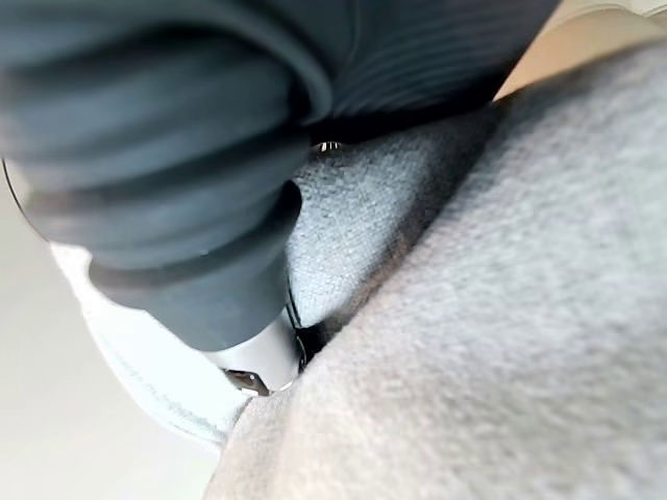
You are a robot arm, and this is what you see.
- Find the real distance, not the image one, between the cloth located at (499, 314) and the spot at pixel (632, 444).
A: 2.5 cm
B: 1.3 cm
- A
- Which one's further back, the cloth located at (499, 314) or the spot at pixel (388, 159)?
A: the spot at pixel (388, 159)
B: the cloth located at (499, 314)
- A
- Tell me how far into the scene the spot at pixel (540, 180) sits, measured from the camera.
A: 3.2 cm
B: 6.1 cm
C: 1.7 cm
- B
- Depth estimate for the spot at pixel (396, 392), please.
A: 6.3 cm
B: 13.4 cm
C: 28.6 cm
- A
